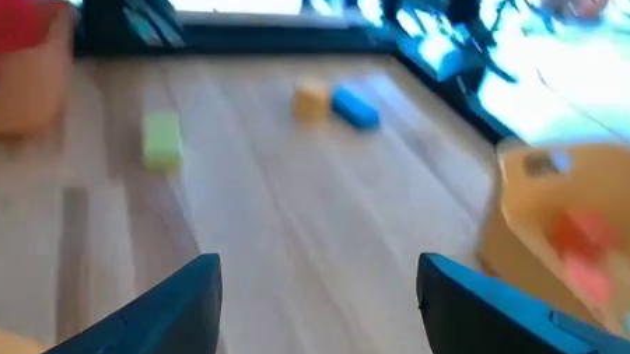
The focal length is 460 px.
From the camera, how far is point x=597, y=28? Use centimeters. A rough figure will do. 402 cm
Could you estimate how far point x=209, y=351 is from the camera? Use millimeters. 91 mm
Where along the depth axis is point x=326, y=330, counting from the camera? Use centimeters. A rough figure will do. 27 cm
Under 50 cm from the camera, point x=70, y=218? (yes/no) Yes
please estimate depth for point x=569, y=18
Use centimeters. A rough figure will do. 387 cm
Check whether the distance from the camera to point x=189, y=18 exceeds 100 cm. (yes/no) No
